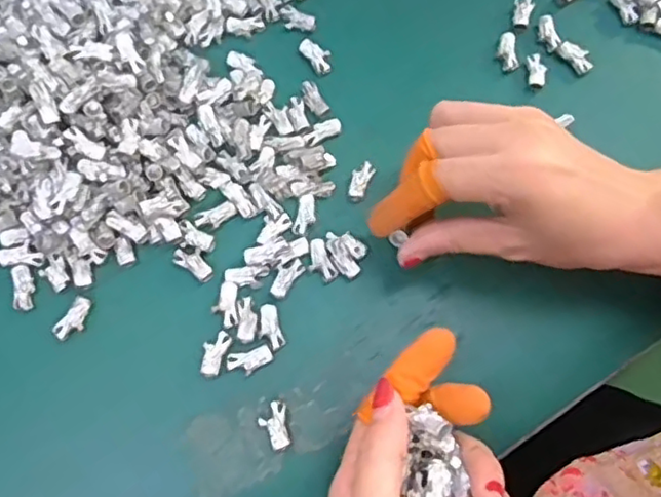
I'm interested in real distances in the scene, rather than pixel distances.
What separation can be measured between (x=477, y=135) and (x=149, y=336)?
188 mm

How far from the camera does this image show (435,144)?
303mm

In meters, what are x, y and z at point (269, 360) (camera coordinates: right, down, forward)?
(-0.030, 0.056, 0.328)

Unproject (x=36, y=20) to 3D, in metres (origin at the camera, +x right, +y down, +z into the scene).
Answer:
(-0.152, -0.118, 0.335)

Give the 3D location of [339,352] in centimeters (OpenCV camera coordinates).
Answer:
(0.4, 5.3, 33.8)

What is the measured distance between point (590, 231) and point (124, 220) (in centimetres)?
22.6

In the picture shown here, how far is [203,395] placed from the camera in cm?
32.4

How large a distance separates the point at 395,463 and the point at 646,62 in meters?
0.302

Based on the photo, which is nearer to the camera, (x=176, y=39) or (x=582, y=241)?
(x=582, y=241)

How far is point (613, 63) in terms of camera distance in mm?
403

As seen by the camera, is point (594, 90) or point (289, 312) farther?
point (594, 90)

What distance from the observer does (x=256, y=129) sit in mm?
363

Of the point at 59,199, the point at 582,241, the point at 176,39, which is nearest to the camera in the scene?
the point at 582,241

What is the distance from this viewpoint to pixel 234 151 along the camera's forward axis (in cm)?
35.9

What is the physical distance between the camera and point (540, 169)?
281 mm

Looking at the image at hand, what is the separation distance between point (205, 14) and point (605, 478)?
13.26 inches

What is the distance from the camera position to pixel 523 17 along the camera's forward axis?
0.402 metres

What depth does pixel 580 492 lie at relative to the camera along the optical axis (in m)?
0.345

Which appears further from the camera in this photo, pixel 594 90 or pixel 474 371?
pixel 594 90

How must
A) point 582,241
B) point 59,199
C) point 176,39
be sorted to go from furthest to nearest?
1. point 176,39
2. point 59,199
3. point 582,241

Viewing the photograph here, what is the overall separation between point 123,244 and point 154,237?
16 millimetres

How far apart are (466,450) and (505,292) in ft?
0.328

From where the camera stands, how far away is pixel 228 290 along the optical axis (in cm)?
33.6
